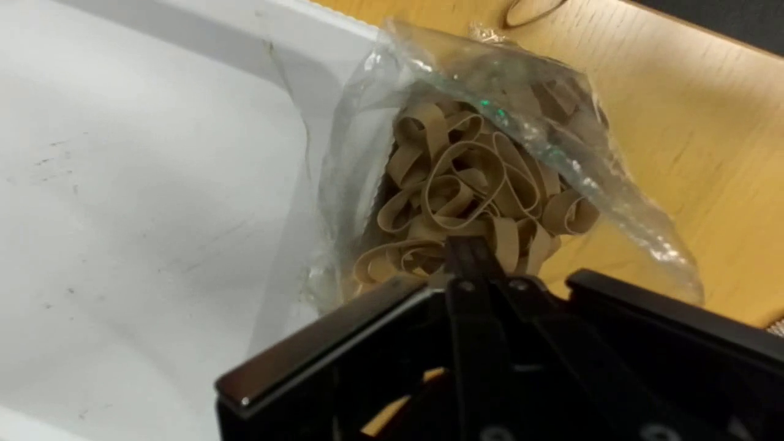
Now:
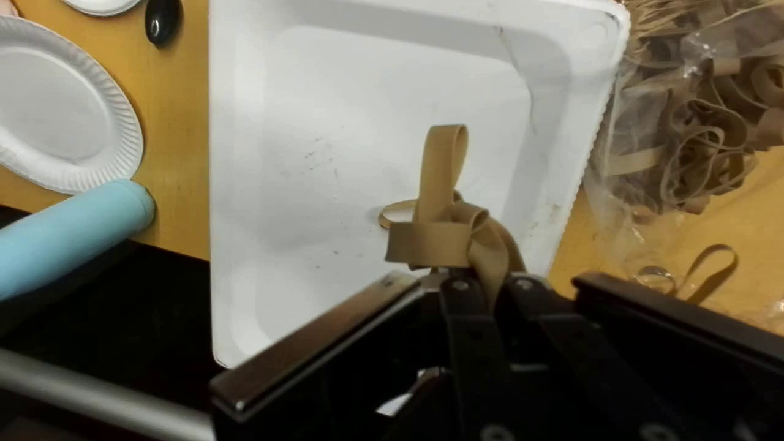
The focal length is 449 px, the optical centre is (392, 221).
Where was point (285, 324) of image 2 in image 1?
[3, 377]
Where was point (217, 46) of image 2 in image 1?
out of view
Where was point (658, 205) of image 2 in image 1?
hidden
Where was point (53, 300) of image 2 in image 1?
out of view
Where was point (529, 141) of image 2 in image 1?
[303, 185]
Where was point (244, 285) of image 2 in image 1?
out of view
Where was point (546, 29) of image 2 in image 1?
[321, 54]
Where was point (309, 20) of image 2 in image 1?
out of view
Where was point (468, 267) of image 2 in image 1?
moved
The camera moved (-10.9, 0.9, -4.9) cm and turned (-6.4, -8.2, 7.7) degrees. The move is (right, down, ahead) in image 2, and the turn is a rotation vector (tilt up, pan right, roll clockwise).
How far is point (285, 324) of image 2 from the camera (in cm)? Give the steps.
Match in image 1: (3, 377)
Lens distortion: small
Without the rotation = (3, 377) rotated by (6.4, 8.2, -7.7) degrees = (131, 350)
Parallax in x = 131 - 285 = -154 px
Pixels from centre = 131 - 392 = -261 px
Depth = (focal length * move right - pixels from centre * move ahead) / parallax = (449 * (-10.9) - (-261) * (-4.9)) / (-154) = (-4894.1 - 1278.9) / (-154) = -6173 / (-154) = 40.1 cm
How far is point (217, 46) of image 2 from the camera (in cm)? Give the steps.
Match in image 1: out of view, so can't triangulate
Estimated depth: about 32.1 cm
